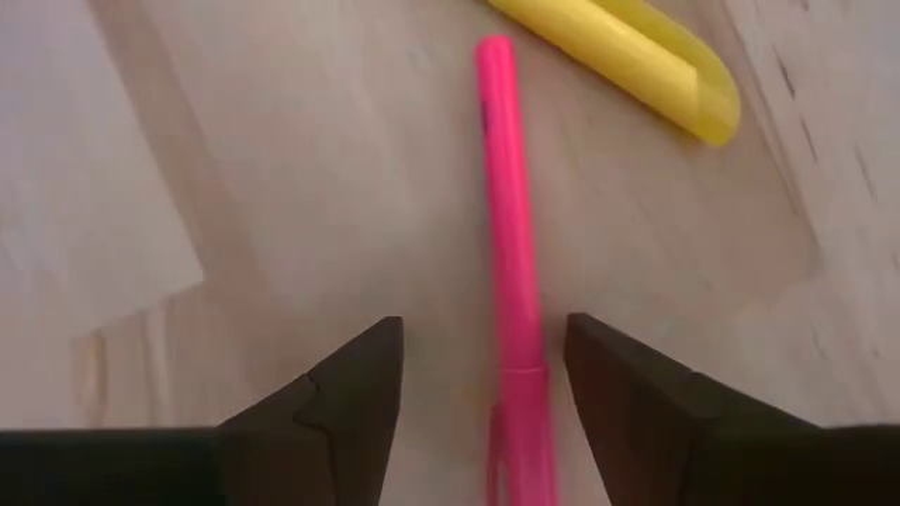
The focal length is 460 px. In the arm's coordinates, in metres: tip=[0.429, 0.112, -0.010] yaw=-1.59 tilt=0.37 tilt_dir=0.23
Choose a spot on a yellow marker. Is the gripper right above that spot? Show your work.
Yellow marker: pixel (613, 34)
Spot straight below the gripper: (490, 333)
Offset right in the picture ≈ 0.027 m
Offset up in the picture ≈ 0.067 m
Picture right, in the arm's axes = (cos(yaw), sin(yaw)) = (cos(-1.59), sin(-1.59)) = (-0.019, -1.000)
Picture up, in the arm's axes = (-sin(yaw), cos(yaw)) = (1.000, -0.019)
Move = offset right * picture right + offset up * picture up = 0.027 * (-0.019, -1.000) + 0.067 * (1.000, -0.019) = (0.066, -0.028) m
New position = tip + move = (0.429, 0.112) + (0.066, -0.028) = (0.495, 0.084) m
Length of the move = sqrt(0.066^2 + (-0.028)^2) = 0.072 m
Lined up (within 0.02 m)? 0.072 >= 0.02, so no
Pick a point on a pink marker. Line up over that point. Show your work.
Pink marker: pixel (521, 444)
Spot straight below the gripper: (490, 333)
Offset right in the picture ≈ 0.006 m
Offset up in the picture ≈ -0.023 m
Picture right, in the arm's axes = (cos(yaw), sin(yaw)) = (cos(-1.59), sin(-1.59)) = (-0.019, -1.000)
Picture up, in the arm's axes = (-sin(yaw), cos(yaw)) = (1.000, -0.019)
Move = offset right * picture right + offset up * picture up = 0.006 * (-0.019, -1.000) + (-0.023) * (1.000, -0.019) = (-0.023, -0.006) m
New position = tip + move = (0.429, 0.112) + (-0.023, -0.006) = (0.406, 0.106) m
Length of the move = sqrt((-0.023)^2 + (-0.006)^2) = 0.024 m
Already lined up (within 0.02 m)? 0.024 >= 0.02, so no
